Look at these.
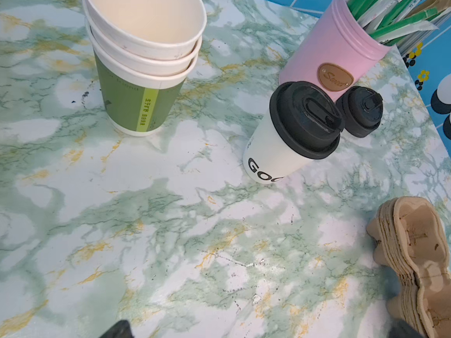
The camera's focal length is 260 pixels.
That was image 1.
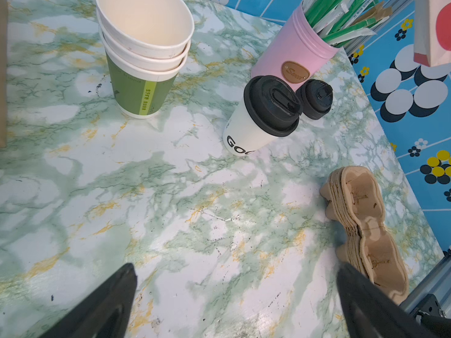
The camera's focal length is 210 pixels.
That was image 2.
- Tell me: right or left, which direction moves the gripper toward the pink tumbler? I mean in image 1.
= right
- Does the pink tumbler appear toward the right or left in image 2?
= right
